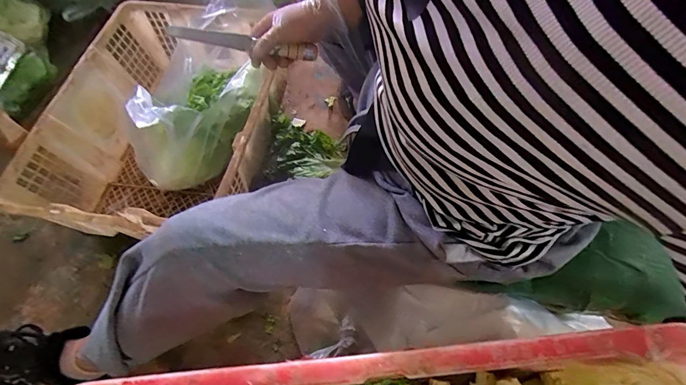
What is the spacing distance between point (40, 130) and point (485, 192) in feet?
2.22

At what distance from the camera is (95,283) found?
0.74 metres

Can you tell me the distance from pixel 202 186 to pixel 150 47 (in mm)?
355

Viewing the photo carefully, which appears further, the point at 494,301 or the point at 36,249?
the point at 36,249

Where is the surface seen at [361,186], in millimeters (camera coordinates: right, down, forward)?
(23, -8, 437)

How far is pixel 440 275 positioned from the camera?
44.3cm

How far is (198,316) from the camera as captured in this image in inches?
18.04

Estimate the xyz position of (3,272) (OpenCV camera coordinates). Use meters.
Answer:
(-0.712, 0.168, 0.800)

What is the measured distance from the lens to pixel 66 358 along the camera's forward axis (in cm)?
56.0

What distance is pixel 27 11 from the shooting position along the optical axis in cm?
92.6

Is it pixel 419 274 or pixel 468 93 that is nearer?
pixel 468 93

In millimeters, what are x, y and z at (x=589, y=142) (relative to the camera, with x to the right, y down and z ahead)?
(108, -22, 155)

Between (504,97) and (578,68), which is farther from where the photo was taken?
(504,97)

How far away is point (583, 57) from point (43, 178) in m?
0.76

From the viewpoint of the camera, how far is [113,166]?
0.75 meters

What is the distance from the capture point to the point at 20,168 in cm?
57.8

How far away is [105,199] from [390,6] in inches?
26.89

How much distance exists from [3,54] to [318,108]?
0.59 meters

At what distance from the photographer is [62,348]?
22.50 inches

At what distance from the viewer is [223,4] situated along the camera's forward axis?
0.64 metres

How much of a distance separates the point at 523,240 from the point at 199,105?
56.6cm

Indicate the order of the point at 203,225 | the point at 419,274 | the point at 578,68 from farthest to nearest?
the point at 419,274
the point at 203,225
the point at 578,68

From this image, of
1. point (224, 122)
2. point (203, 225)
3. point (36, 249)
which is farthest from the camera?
point (36, 249)
